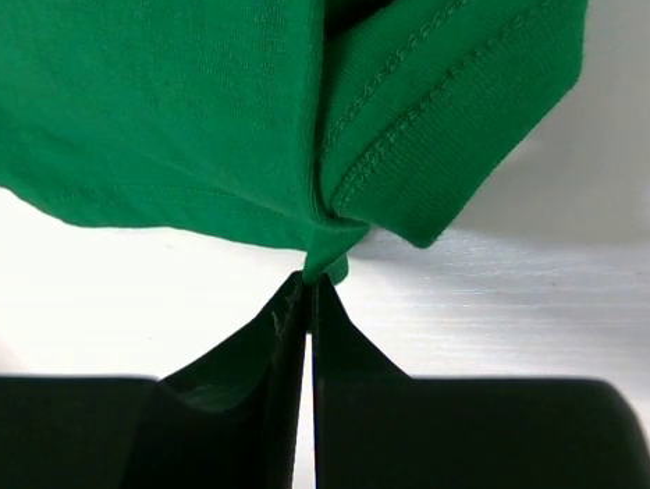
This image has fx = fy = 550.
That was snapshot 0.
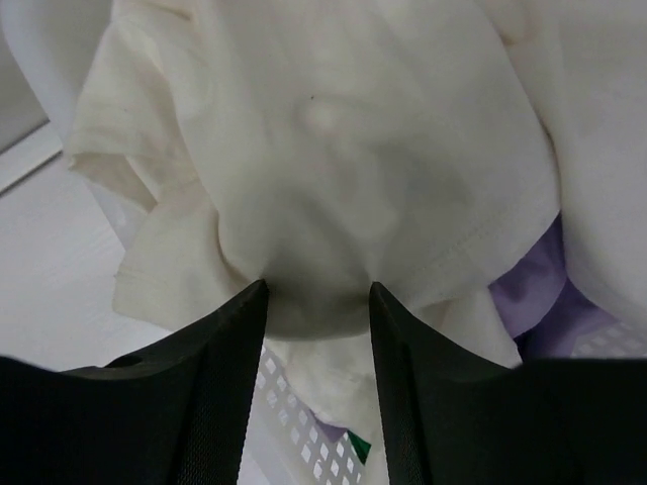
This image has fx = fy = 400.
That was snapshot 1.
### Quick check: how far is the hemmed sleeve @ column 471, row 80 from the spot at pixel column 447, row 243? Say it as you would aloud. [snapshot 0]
sixty-eight millimetres

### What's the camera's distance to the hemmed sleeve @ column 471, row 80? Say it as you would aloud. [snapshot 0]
eighty-six millimetres

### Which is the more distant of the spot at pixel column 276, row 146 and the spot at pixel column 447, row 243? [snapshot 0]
the spot at pixel column 447, row 243

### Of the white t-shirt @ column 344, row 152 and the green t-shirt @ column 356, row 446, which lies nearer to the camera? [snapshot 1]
the white t-shirt

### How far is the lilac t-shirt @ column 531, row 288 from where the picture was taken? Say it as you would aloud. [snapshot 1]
one hundred eighty-two millimetres

